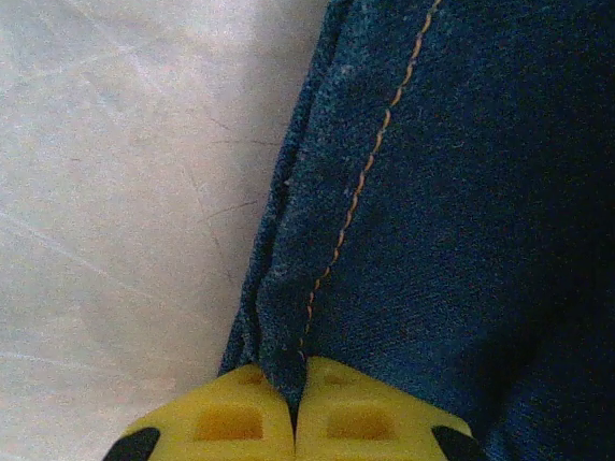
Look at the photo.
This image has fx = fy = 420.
Operator: I'm checking: the spot at column 342, row 222 further than 0.032 m from the camera? Answer yes or no.
Robot: Yes
Operator: Camera distance of the spot at column 542, row 380? Give it in metres.
Robot: 0.110 m
Operator: What's the z-distance of the spot at column 590, row 250 from the camera? Give it in metres.
Robot: 0.102 m
Operator: what is distance of the spot at column 12, row 243 to the camera
Give it in metres.
Robot: 0.059 m
